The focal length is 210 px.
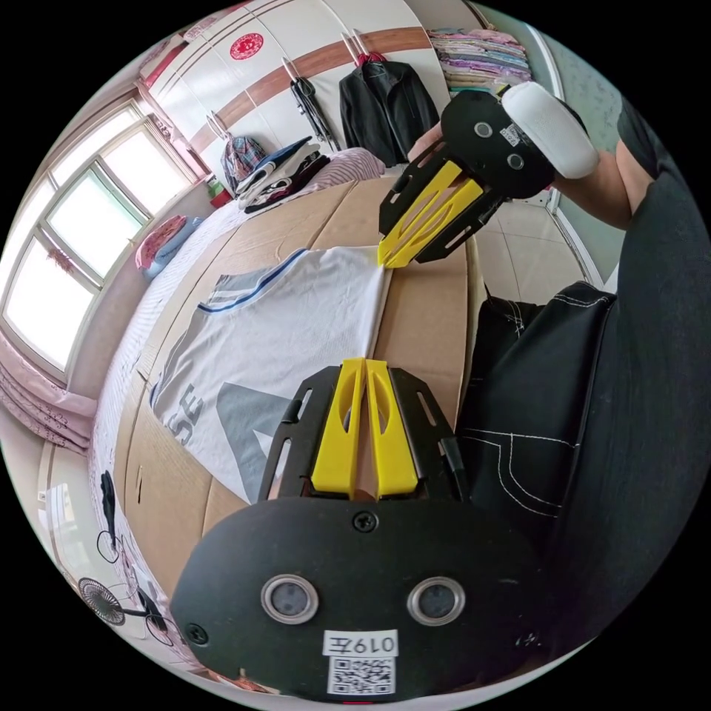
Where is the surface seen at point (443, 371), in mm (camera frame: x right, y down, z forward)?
(96, 11, 224)

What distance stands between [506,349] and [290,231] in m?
0.585

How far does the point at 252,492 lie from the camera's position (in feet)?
0.739

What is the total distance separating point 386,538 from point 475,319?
0.261 metres

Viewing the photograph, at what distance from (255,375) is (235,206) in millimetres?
1755

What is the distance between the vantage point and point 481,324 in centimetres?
25.2

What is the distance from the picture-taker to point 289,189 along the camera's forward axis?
739 mm

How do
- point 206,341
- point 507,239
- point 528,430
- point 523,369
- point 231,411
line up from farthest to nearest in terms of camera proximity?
point 507,239 > point 206,341 > point 231,411 > point 523,369 > point 528,430

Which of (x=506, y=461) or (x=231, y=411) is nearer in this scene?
(x=506, y=461)

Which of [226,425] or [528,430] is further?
[226,425]

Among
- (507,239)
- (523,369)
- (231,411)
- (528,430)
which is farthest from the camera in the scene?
(507,239)

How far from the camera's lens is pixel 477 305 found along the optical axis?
243 mm

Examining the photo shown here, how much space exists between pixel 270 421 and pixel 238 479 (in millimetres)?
104

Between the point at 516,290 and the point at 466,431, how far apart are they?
1.213 metres

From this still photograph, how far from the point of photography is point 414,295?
0.906 ft

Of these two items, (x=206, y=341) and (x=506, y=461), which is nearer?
(x=506, y=461)

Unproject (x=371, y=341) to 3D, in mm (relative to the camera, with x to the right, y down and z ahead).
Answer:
(17, -26, 261)

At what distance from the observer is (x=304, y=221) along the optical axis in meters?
0.503

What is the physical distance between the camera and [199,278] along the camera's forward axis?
677 mm

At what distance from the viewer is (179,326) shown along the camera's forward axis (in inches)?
21.79

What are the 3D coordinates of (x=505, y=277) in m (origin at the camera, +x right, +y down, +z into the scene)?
(0.902, -0.514, 1.027)

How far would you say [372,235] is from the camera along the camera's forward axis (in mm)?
367

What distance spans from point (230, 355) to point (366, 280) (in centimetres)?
27.8
